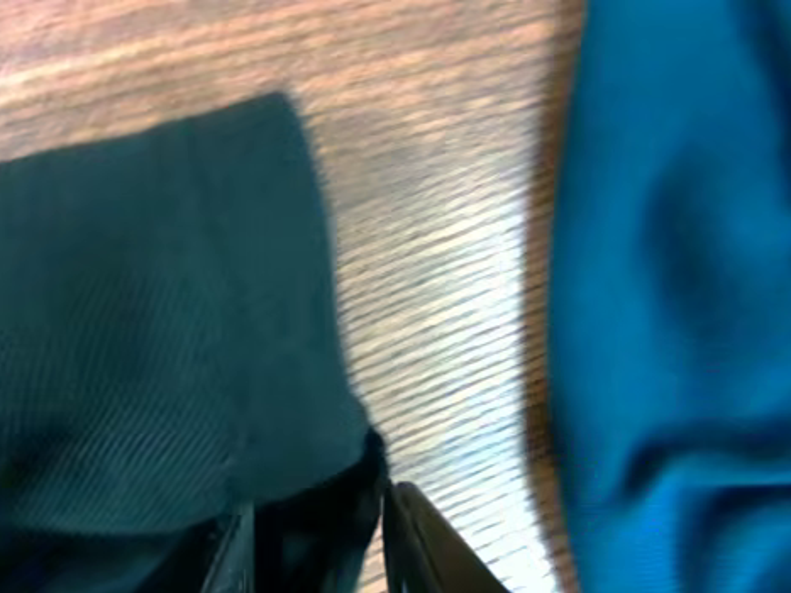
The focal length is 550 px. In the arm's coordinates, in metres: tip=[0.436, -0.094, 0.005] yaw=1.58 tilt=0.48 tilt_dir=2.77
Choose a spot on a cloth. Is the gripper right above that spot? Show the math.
Cloth: pixel (715, 331)
Spot straight below the gripper: (318, 483)
Error right in the picture ≈ 0.072 m
Error up in the picture ≈ 0.030 m
Picture right, in the arm's axes = (cos(yaw), sin(yaw)) = (cos(1.58), sin(1.58)) = (-0.009, 1.000)
Picture up, in the arm's axes = (-sin(yaw), cos(yaw)) = (-1.000, -0.009)
Move = error right · picture right + error up · picture up = 0.072 · (-0.009, 1.000) + 0.030 · (-1.000, -0.009) = (-0.031, 0.072) m
Target = tip + move = (0.436, -0.094) + (-0.031, 0.072) = (0.405, -0.022) m
Length of the move = √((-0.031)² + 0.072²) = 0.078 m
Lined up (within 0.02 m)? 0.078 ≥ 0.02, so no
